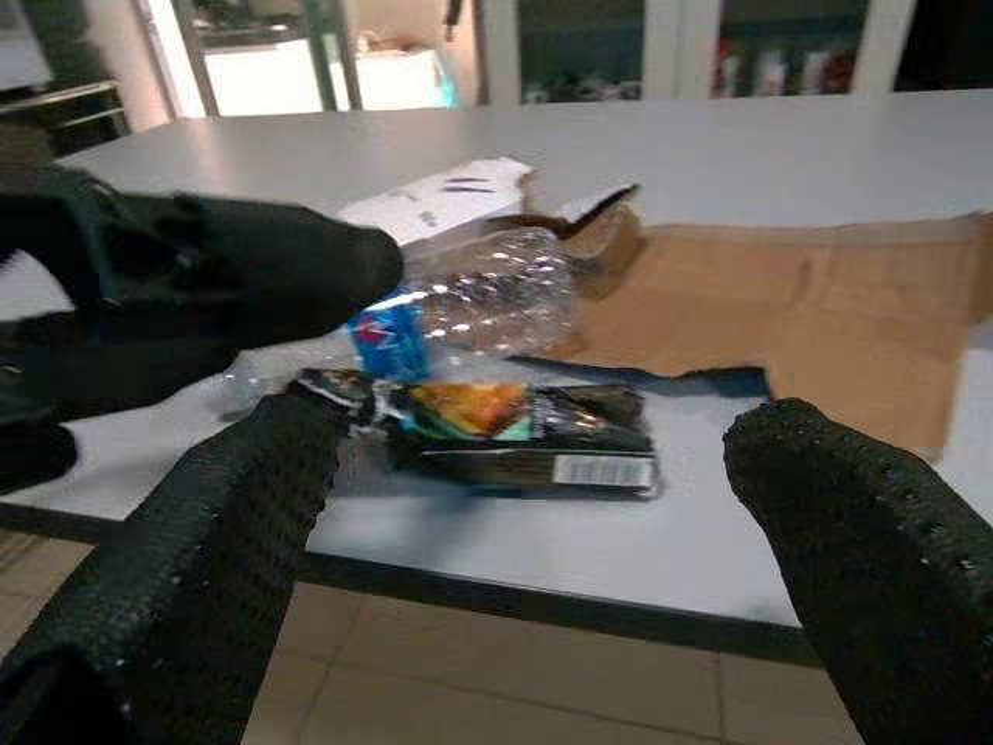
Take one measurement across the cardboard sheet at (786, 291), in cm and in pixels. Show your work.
Actual size ~ 14.8 cm
Edge pixels: (641, 253), (967, 338)
Size in the image = sqrt((967 - 641)**2 + (338 - 253)**2) = 337 px
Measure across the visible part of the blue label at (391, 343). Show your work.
Actual size ~ 2.4 cm
Edge pixels: (361, 356), (421, 331)
Size in the image = sqrt((421 - 361)**2 + (356 - 331)**2) = 65 px
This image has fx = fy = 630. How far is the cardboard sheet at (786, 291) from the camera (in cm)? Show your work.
Distance from the camera = focal length * actual size / size in the image = 630 * 14.8 / 337 = 27.7 cm
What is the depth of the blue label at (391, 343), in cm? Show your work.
Distance from the camera = focal length * actual size / size in the image = 630 * 2.4 / 65 = 23.3 cm
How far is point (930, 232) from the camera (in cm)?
27.2
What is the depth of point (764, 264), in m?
0.305
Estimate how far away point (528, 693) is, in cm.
82.2
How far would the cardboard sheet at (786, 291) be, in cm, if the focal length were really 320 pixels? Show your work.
Distance from the camera = focal length * actual size / size in the image = 320 * 14.8 / 337 = 14.1 cm
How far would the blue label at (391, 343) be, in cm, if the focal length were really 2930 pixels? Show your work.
Distance from the camera = focal length * actual size / size in the image = 2930 * 2.4 / 65 = 108.2 cm
